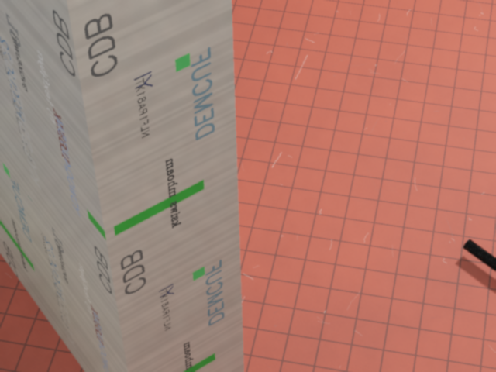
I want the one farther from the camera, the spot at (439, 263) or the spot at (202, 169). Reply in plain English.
That's the spot at (439, 263).
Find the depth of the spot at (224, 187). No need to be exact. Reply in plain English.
Roughly 0.44 m.
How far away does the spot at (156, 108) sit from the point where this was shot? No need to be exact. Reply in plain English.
Around 0.39 m.
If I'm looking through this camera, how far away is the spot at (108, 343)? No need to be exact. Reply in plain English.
Looks like 0.49 m.
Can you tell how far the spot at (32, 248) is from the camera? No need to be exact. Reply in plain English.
Estimated at 0.53 m.
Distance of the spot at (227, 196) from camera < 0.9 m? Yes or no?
yes
